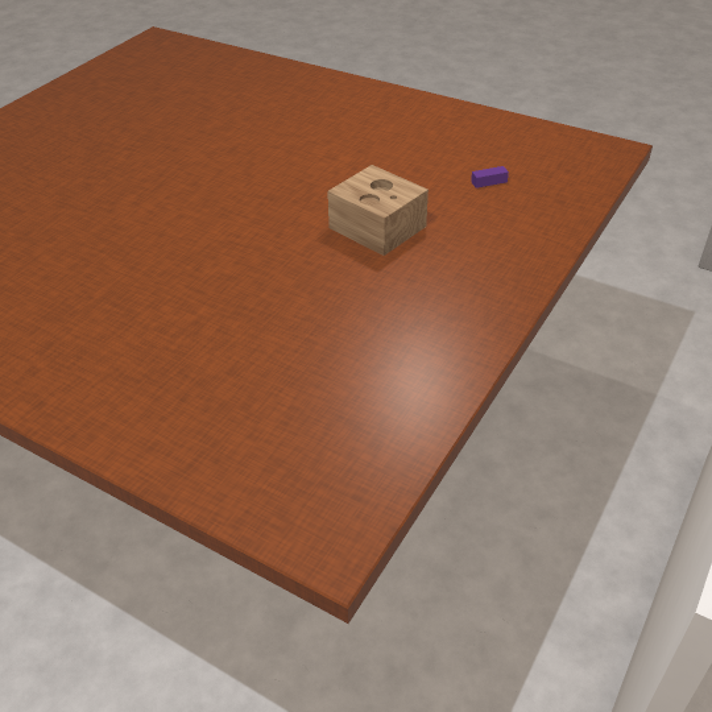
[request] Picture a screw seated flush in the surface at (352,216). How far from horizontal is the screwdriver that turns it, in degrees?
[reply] 0
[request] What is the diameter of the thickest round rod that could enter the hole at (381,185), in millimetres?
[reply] 31
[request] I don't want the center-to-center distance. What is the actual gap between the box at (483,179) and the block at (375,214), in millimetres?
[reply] 125
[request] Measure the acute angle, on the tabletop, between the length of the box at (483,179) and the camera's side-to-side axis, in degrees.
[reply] 17
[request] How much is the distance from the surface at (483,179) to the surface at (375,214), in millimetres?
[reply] 230
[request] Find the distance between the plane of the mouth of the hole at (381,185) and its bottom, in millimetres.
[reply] 12
